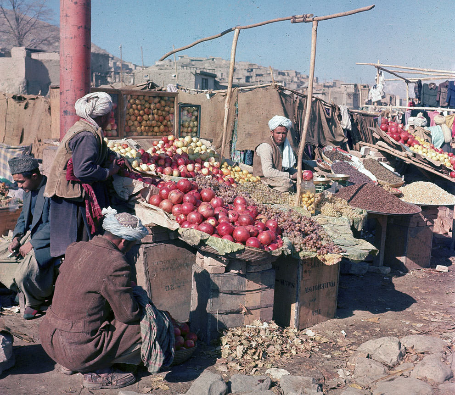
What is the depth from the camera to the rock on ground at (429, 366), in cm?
330.5
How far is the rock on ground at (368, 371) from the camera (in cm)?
338.9
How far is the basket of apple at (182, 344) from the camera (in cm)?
350.4
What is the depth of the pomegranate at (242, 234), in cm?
374.8
